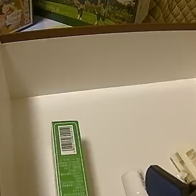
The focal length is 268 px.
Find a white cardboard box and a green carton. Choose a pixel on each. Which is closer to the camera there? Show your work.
White cardboard box: at (109, 62), depth ~ 37.2 cm
Green carton: at (71, 173), depth ~ 26.1 cm
Compare the depths: 26.1 < 37.2
Closer to the camera: green carton
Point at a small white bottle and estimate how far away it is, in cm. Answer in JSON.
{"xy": [135, 191], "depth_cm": 28.5}
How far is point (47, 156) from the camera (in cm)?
33.7
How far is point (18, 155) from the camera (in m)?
0.336
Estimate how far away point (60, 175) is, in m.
0.260
